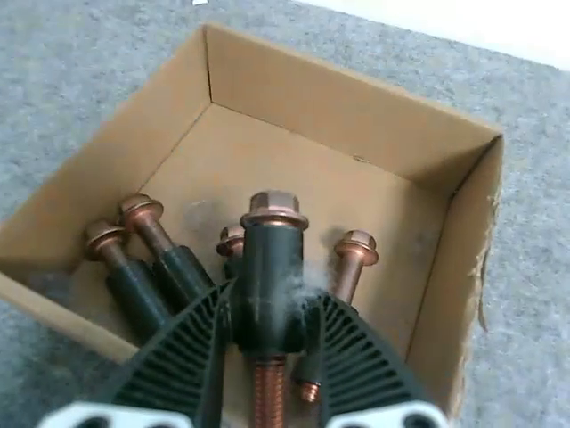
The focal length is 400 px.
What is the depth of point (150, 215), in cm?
17.9
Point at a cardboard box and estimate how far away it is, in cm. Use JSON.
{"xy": [242, 116], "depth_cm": 23.1}
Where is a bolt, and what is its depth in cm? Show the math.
Location: (141, 211)
Opposite edges: (136, 194), (153, 254)
Size in the image = sqrt((153 - 136)^2 + (254 - 194)^2) = 62 px
Actual size: about 2.9 cm
Depth = focal length * actual size / size in the image = 400 * 2.9 / 62 = 18.7 cm
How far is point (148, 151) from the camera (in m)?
0.195
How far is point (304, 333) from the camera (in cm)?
11.0
